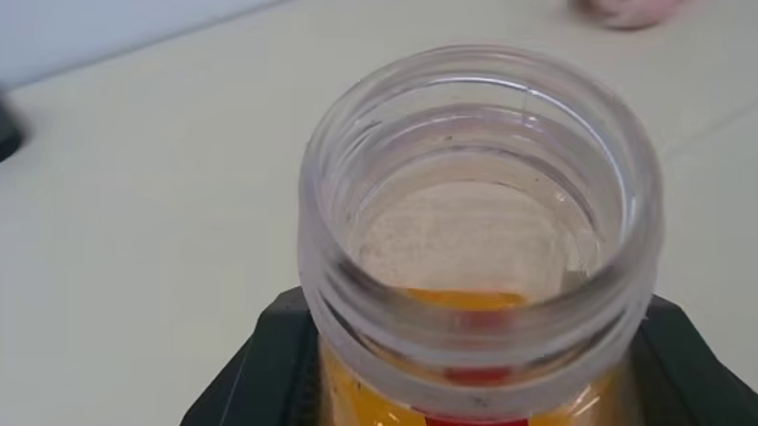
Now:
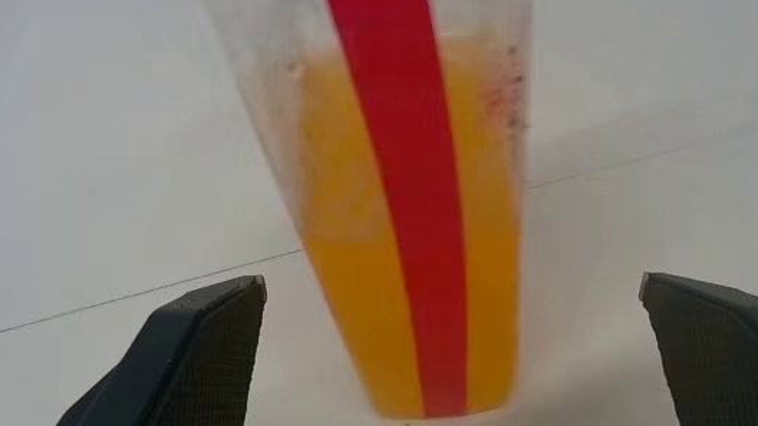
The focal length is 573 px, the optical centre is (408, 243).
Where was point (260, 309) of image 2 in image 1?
on the gripper
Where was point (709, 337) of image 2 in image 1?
on the gripper
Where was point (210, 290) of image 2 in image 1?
on the gripper
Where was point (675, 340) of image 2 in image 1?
on the gripper
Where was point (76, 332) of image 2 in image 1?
out of view
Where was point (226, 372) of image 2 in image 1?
on the gripper
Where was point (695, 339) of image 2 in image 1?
on the gripper
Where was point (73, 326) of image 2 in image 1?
out of view
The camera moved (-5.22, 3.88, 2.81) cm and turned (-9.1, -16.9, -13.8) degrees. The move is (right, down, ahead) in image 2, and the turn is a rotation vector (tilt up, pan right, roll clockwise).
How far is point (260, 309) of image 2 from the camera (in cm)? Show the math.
In image 1: it moves with the camera, so can't triangulate
Estimated depth ≈ 9.6 cm
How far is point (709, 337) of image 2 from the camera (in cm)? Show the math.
In image 1: it moves with the camera, so can't triangulate
Estimated depth ≈ 8.2 cm
